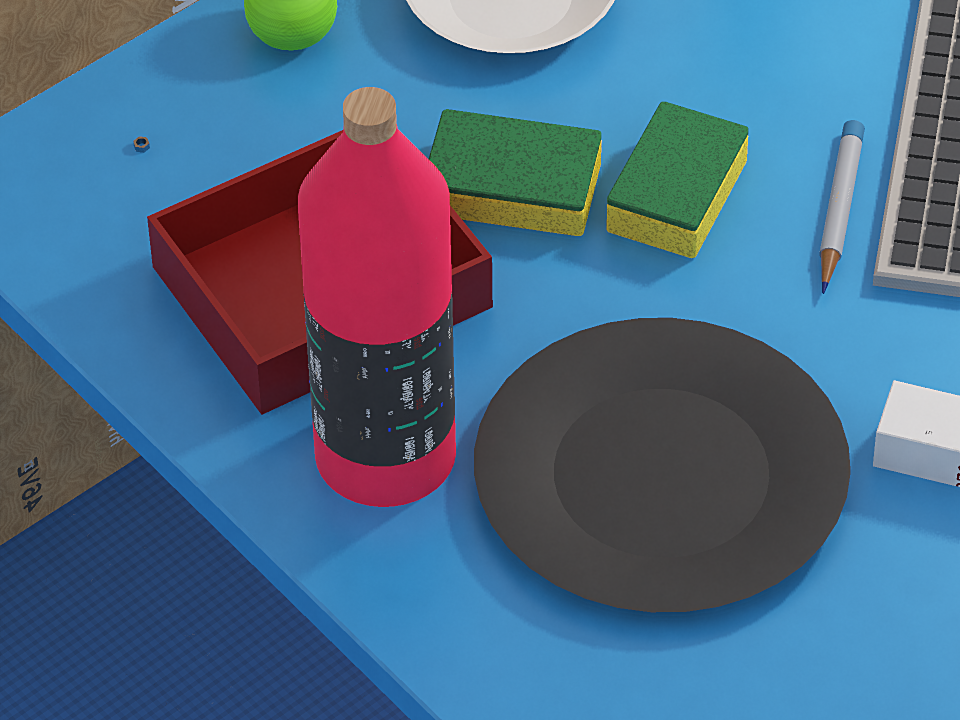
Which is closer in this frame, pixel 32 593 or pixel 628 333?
pixel 628 333

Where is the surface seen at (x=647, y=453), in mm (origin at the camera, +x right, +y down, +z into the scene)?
(104, 58, 2490)

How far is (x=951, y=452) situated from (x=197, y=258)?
0.51 metres

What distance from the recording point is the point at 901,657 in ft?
7.85

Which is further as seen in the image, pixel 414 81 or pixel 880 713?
pixel 414 81

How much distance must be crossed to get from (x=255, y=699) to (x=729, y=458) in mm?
873

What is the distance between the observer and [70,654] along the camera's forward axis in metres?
3.29

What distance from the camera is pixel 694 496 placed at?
2.47m

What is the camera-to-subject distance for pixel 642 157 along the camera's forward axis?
8.563 ft

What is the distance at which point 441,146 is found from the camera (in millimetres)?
2621

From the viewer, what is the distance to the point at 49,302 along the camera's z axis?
258.0 centimetres

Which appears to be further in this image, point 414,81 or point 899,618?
point 414,81

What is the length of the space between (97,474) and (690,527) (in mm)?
1051

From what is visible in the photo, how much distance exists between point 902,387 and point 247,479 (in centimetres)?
40.9

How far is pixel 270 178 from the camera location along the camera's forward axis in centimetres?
259.4

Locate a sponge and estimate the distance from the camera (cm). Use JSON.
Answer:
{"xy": [518, 170], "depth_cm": 260.7}

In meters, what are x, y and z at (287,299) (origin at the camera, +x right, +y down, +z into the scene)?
(-0.123, -0.039, 2.575)

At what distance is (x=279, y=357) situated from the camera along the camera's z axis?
8.160ft
